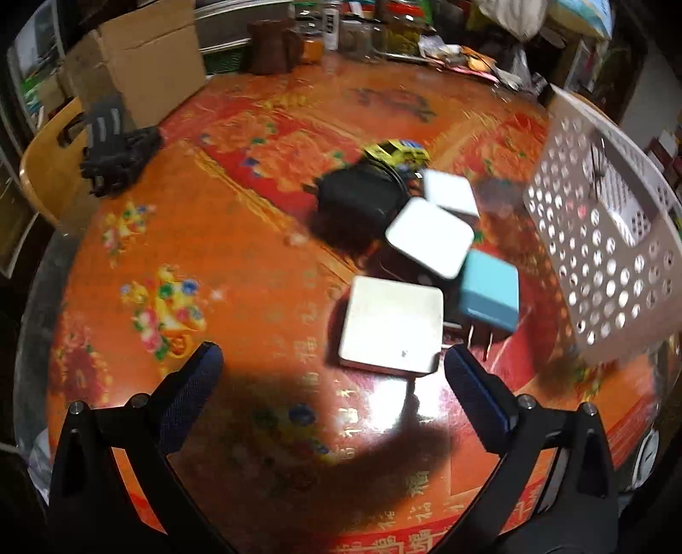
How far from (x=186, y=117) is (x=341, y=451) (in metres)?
0.451

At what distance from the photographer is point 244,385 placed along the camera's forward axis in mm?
144

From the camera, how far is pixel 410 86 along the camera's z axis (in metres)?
0.364

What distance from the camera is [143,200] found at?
22.1 cm

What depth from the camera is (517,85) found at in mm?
443

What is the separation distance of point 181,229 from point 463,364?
228 mm

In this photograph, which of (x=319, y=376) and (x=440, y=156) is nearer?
(x=319, y=376)

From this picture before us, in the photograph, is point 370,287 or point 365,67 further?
point 365,67

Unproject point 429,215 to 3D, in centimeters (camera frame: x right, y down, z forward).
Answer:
(6.2, -3.4, 16.1)

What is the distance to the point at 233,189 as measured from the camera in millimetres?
224

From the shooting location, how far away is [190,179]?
23.4 cm

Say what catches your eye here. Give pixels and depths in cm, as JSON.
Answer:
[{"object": "orange-red patterned table", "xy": [256, 264], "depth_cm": 18.6}]

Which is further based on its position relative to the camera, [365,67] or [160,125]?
[365,67]

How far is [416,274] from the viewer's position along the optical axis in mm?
155

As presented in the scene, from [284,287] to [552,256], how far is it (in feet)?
0.709

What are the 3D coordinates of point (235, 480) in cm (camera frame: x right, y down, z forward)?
(-6.0, 12.9, 11.2)

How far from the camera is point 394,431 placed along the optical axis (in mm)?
131

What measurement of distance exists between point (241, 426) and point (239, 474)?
0.108 ft
